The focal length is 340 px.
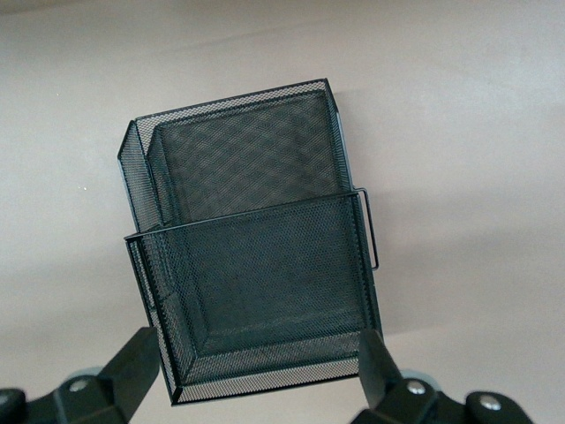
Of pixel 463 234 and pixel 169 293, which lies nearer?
pixel 169 293

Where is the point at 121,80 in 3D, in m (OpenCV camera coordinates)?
(-0.233, -0.189, 0.483)

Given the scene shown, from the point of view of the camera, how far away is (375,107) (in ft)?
1.561

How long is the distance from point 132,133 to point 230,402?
43.1 centimetres

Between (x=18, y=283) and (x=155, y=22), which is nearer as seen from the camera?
(x=155, y=22)

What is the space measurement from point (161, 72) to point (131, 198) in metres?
0.209

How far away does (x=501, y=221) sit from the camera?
19.32 inches

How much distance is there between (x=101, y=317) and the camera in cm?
53.2

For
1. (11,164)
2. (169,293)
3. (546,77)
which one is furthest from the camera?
(11,164)

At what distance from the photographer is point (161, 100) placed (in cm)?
48.5

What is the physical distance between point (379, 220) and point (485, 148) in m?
0.178

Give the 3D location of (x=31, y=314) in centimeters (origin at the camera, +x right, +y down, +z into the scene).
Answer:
(-40.1, 15.9, 53.5)

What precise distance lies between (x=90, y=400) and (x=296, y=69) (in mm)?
458

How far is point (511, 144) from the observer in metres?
0.476

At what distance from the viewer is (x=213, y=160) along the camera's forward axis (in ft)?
1.613

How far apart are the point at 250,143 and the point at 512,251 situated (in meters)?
0.413

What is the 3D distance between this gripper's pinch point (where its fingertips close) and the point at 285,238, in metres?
0.338

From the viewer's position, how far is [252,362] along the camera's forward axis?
16.47 inches

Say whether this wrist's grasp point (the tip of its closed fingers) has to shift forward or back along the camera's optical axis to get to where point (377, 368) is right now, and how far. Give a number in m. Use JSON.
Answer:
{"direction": "back", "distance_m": 0.045}

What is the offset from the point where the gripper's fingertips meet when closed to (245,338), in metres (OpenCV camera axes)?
(-0.047, 0.127, 0.343)

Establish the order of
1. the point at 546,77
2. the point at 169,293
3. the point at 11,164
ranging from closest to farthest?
1. the point at 169,293
2. the point at 546,77
3. the point at 11,164

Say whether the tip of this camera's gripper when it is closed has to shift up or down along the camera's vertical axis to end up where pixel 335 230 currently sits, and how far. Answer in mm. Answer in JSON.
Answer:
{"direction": "up", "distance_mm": 34}

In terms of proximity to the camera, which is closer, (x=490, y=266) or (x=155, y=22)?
(x=155, y=22)

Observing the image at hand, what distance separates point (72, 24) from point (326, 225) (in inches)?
17.95

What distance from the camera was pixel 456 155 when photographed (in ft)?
1.577

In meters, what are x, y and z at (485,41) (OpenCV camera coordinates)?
(0.273, -0.234, 0.459)

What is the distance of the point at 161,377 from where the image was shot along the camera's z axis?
21.30 inches
